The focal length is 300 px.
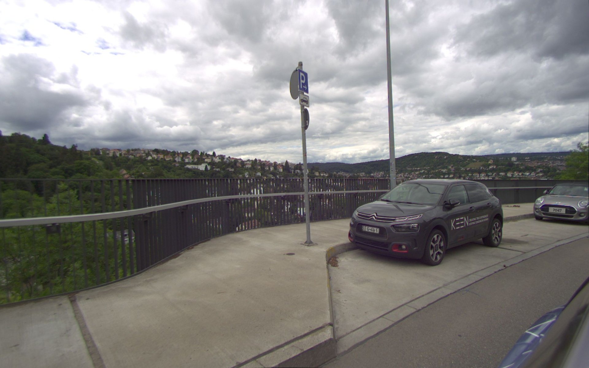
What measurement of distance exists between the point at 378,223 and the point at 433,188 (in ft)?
10.8

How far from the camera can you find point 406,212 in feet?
17.6

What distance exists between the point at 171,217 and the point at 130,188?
1.30m

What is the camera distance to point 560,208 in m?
10.8

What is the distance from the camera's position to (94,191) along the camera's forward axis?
3.75 meters

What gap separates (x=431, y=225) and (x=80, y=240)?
366 inches

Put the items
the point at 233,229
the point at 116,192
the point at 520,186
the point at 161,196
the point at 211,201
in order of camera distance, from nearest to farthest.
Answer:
the point at 116,192 < the point at 161,196 < the point at 211,201 < the point at 233,229 < the point at 520,186

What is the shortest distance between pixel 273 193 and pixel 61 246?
5.69 m

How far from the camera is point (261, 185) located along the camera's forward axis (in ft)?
27.0

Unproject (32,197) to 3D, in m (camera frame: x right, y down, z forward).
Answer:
(-2.82, 0.17, 3.33)

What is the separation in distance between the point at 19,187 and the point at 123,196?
1.07 m

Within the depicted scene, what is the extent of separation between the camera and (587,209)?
10313mm

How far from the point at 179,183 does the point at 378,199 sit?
4.18 metres

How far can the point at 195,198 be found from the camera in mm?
5912

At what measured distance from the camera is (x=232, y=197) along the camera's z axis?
7.21 m

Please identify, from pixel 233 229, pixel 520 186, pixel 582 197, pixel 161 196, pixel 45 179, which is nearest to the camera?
pixel 45 179

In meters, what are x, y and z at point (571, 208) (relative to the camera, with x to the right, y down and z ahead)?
(9.76, 0.92, 10.58)

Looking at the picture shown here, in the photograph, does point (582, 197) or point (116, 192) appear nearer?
point (116, 192)

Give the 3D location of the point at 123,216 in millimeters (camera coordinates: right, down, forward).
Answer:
(-2220, 469, 4055)

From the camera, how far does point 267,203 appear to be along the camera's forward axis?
837 centimetres

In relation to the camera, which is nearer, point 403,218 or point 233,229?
point 403,218

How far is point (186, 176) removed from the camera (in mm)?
5627

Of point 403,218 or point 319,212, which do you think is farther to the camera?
point 319,212
